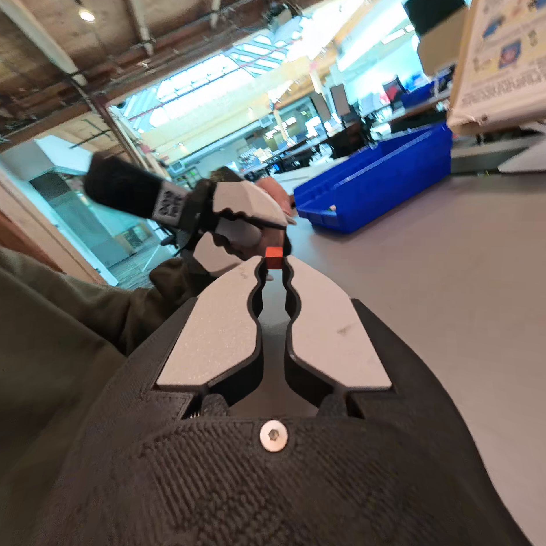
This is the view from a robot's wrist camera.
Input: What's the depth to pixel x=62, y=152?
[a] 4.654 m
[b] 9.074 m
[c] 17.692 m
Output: [a] 4.654 m
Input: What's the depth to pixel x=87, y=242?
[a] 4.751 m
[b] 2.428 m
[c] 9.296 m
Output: [a] 4.751 m
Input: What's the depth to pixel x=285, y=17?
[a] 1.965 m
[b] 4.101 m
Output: [b] 4.101 m
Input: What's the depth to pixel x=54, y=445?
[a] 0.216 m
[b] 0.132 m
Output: [a] 0.216 m
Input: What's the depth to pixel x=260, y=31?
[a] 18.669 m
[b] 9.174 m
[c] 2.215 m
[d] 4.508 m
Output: [d] 4.508 m
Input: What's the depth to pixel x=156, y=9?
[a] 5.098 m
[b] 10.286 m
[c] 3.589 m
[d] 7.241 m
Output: [c] 3.589 m
